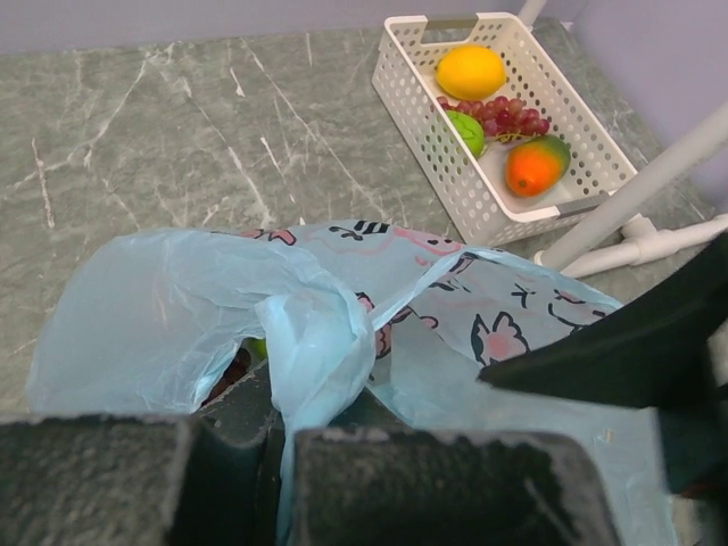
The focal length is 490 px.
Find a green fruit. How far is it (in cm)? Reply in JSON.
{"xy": [469, 127], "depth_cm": 54.1}
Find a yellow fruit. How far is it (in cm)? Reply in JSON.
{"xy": [472, 76], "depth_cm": 61.8}
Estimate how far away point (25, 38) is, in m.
0.505
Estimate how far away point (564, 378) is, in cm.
21.2
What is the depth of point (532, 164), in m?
0.559
